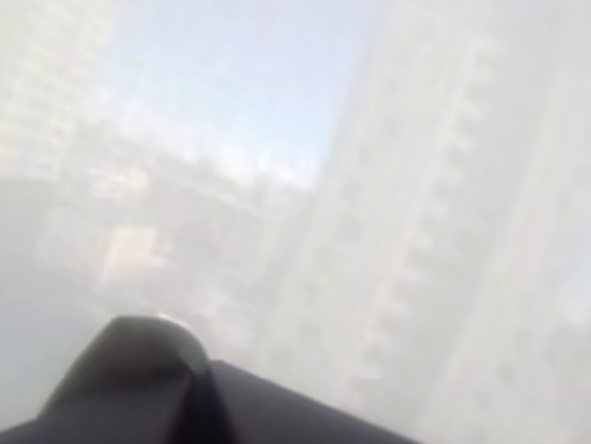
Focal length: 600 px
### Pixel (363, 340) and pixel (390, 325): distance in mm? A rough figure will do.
roughly 30 millimeters

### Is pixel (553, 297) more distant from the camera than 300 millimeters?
yes

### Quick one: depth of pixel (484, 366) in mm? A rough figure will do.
roughly 554 millimeters

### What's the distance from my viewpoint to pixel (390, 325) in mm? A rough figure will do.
roughly 562 millimeters

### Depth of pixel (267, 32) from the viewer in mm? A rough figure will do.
roughly 571 millimeters

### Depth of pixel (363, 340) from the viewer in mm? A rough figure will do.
roughly 564 millimeters

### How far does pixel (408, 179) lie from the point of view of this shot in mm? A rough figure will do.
roughly 560 millimeters

